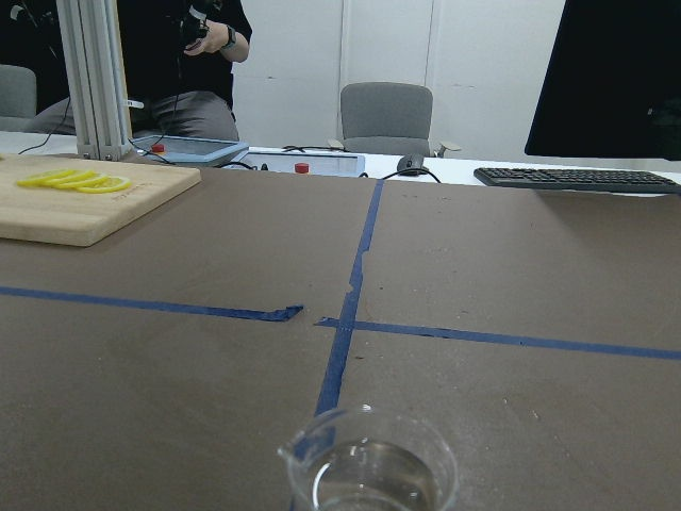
nearer the camera? pixel (332, 42) or pixel (201, 390)
=> pixel (201, 390)
I want to know how far pixel (155, 493) is from pixel (201, 390). Give it in centimetres.
=> 6.7
Tell me how far into the scene pixel (155, 493) sits, measured from the camera. Give it in centimetres.
=> 20.2
Is pixel (332, 132) or pixel (630, 445) the nearer one?
=> pixel (630, 445)
From where this photo was taken, how far away is pixel (386, 204)? Give it in centimetres.
=> 58.7
For this image, determine the depth of pixel (471, 50). Give it in centimetres.
=> 235.3
